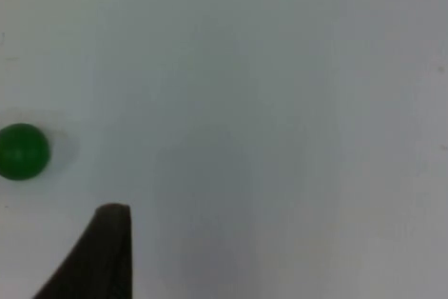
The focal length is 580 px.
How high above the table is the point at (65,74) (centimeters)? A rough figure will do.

About 0 centimetres.

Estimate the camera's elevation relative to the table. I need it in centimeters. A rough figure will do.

About 44 centimetres.

